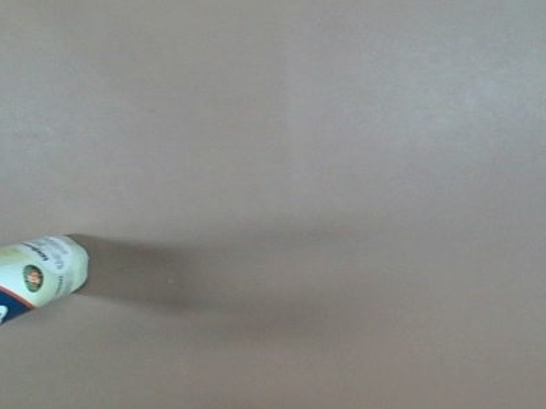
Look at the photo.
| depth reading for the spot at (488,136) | 0.576 metres. |
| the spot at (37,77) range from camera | 0.669 metres. |
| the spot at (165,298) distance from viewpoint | 0.665 metres. |
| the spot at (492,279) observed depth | 0.589 metres. |
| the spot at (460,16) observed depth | 0.571 metres. |
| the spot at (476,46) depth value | 0.570 metres. |
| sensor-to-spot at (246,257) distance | 0.641 metres. |
